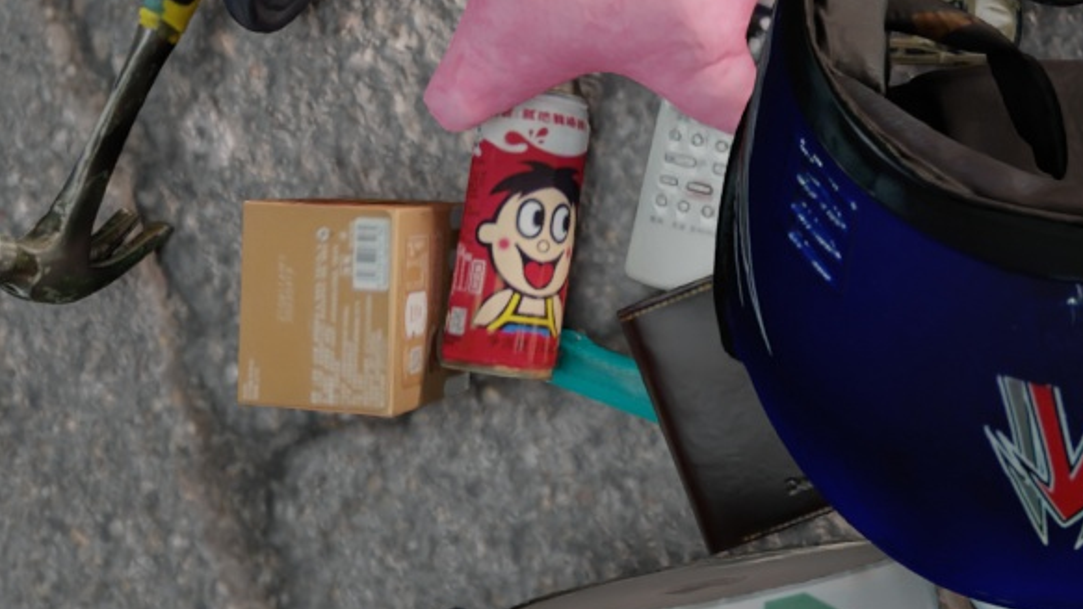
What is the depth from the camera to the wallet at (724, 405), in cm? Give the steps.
Opposite edges: (671, 290), (767, 535)
Actual span parallel to the image plane: about 12.0 cm
Span in the image = sqrt((767 - 671)^2 + (535 - 290)^2) = 263 px
Focal length: about 1700 px
Distance = focal length * actual span / span in the image = 1700 * 12.0 / 263 = 77.6 cm
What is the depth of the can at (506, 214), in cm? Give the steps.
Opposite edges: (540, 94), (496, 376)
Actual span parallel to the image plane: about 13.3 cm
Span in the image = sqrt((540 - 496)^2 + (376 - 94)^2) = 285 px
Distance = focal length * actual span / span in the image = 1700 * 13.3 / 285 = 79.3 cm
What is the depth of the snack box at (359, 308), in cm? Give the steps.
Opposite edges: (240, 307), (444, 307)
Actual span parallel to the image plane: about 9.6 cm
Span in the image = 444 - 240 = 204 px
Distance = focal length * actual span / span in the image = 1700 * 9.6 / 204 = 80.0 cm
